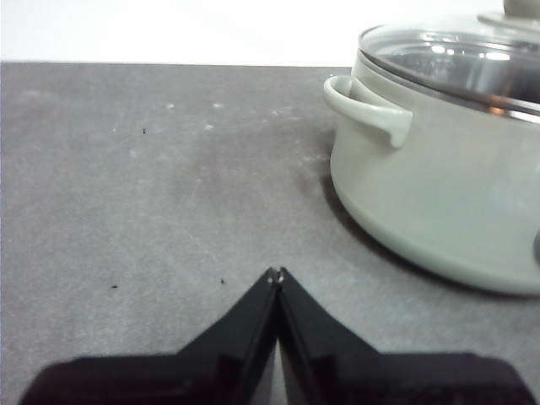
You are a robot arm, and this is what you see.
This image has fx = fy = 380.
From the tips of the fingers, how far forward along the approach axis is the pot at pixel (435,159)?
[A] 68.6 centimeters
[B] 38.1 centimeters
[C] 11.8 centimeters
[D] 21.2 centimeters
C
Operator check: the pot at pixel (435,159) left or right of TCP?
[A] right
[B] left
A
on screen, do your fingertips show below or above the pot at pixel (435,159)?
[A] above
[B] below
B
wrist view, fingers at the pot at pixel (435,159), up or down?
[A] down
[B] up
B
